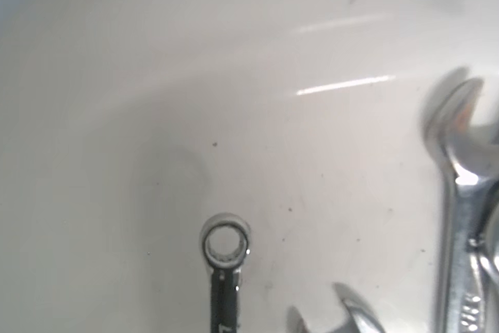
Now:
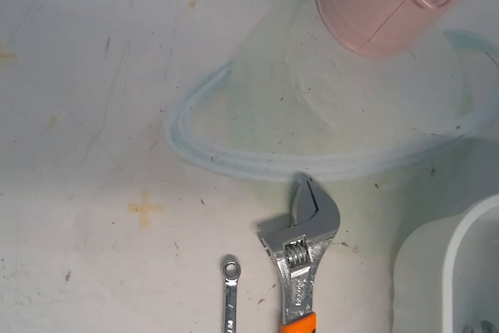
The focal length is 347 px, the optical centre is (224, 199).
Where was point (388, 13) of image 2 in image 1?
out of view
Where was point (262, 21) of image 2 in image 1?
out of view
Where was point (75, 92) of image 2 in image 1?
out of view
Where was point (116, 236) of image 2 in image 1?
out of view
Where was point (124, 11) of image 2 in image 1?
out of view
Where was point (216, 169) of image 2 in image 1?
out of view
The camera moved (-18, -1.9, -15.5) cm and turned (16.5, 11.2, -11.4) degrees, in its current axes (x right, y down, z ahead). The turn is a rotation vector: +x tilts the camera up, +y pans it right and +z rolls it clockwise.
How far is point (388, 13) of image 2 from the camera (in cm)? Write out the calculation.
Same point in image 1: out of view, so can't triangulate
Depth: about 22.2 cm
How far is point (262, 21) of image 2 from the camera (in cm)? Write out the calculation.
Same point in image 1: out of view, so can't triangulate
Depth: about 26.1 cm
